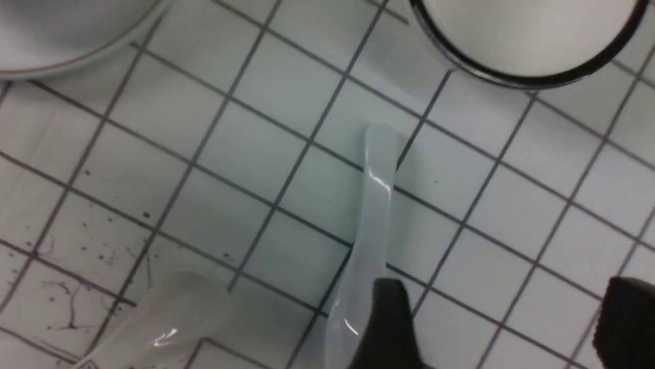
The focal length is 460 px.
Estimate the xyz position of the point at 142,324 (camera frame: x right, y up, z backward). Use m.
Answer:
(-0.099, -0.067, -0.237)

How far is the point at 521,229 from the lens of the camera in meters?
0.260

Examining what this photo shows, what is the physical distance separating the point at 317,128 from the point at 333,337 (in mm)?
114

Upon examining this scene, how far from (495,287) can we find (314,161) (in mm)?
123

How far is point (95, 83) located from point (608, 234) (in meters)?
0.288

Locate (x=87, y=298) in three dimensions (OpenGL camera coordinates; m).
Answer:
(-0.128, -0.054, -0.239)

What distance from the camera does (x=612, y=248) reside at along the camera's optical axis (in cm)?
26.6

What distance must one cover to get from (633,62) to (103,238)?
0.302 metres

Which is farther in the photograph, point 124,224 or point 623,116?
point 623,116

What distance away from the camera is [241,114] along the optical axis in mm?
243

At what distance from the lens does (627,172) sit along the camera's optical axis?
26.4 cm

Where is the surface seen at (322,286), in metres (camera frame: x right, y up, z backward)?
(-0.008, -0.051, -0.252)

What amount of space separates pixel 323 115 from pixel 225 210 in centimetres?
7.2

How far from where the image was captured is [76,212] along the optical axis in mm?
236

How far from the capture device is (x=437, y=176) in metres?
0.254

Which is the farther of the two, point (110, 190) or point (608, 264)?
point (608, 264)

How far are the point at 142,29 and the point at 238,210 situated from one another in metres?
0.098

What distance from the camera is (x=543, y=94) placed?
0.843 ft

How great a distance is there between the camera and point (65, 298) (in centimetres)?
23.8

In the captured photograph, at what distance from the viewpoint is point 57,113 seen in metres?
0.232

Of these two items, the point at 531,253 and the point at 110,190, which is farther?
the point at 531,253
